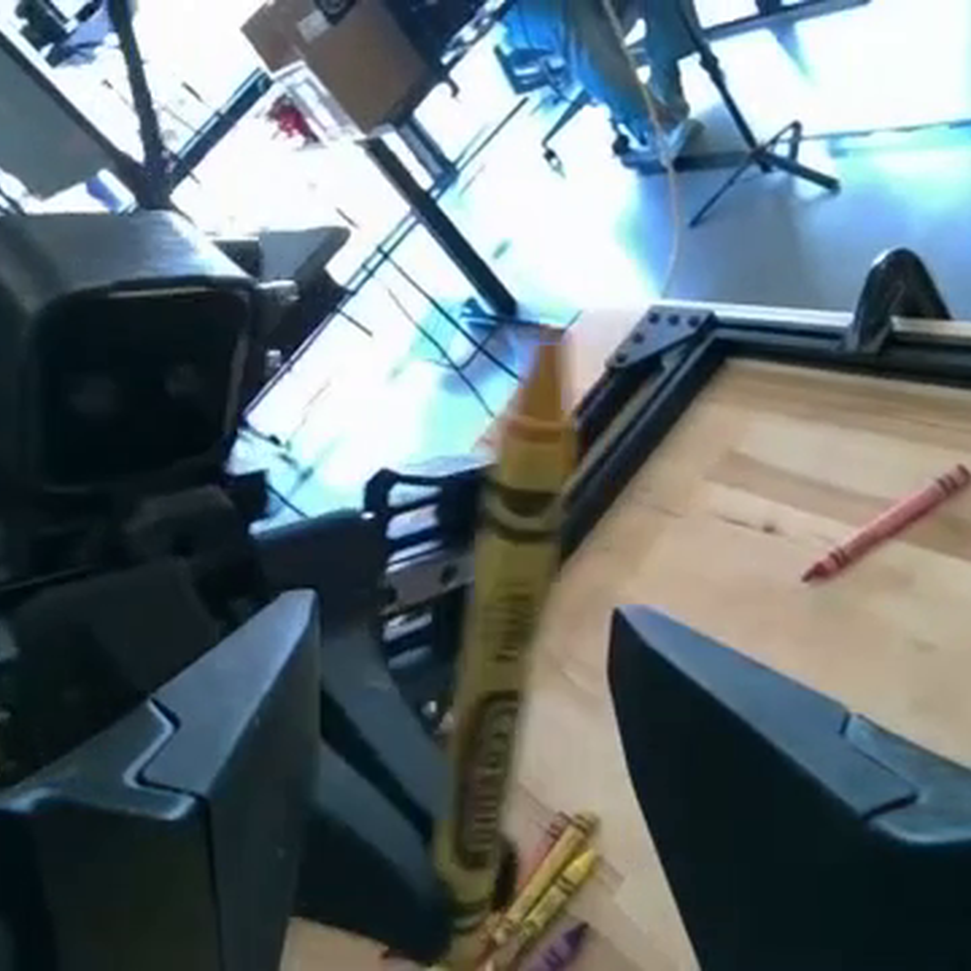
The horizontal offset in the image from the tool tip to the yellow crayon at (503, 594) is 1 mm to the right.
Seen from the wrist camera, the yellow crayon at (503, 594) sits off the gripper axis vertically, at 8 mm up.
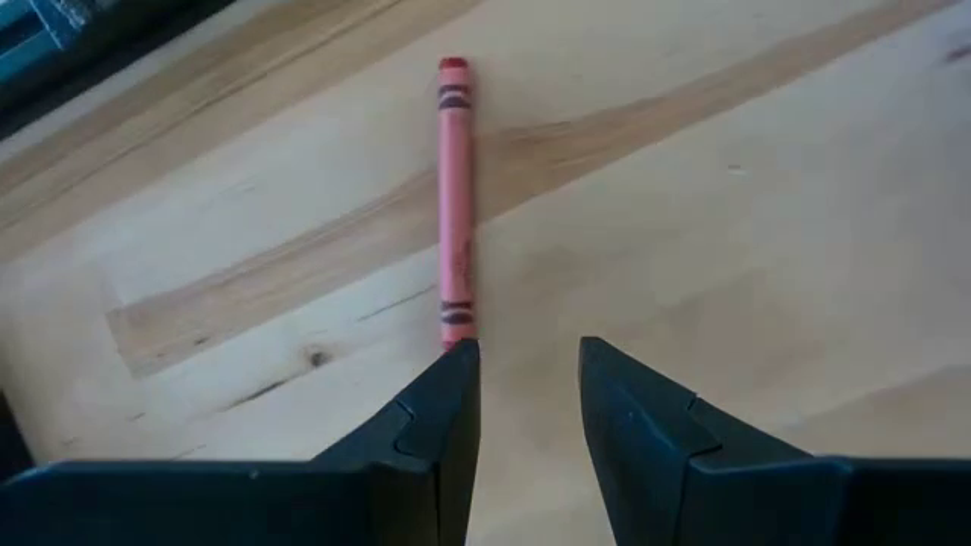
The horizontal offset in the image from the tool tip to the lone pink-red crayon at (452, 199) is 20 mm to the left.
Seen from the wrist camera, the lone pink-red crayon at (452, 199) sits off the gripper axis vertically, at 28 mm up.
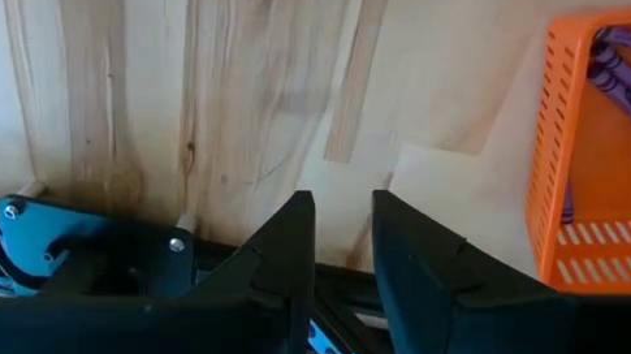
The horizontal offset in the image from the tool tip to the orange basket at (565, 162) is 101 mm to the right.
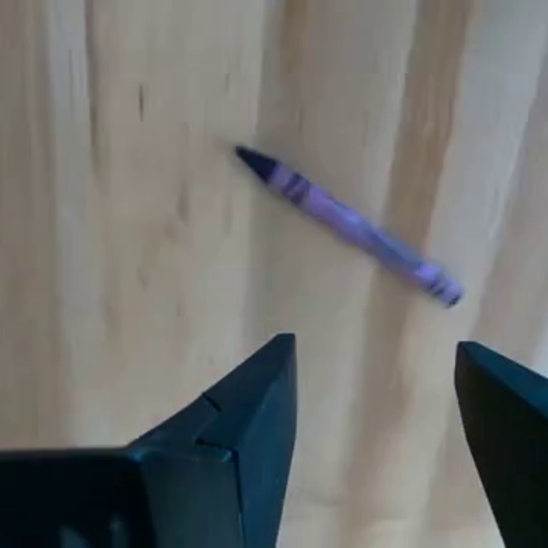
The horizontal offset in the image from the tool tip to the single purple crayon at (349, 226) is 8 mm to the left.
